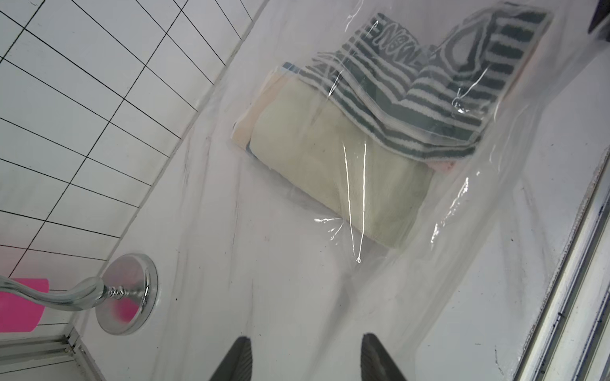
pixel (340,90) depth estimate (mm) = 476
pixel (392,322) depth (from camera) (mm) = 364
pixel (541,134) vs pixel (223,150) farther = pixel (223,150)
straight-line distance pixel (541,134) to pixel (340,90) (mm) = 292
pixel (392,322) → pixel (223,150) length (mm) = 416
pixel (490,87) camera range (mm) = 410
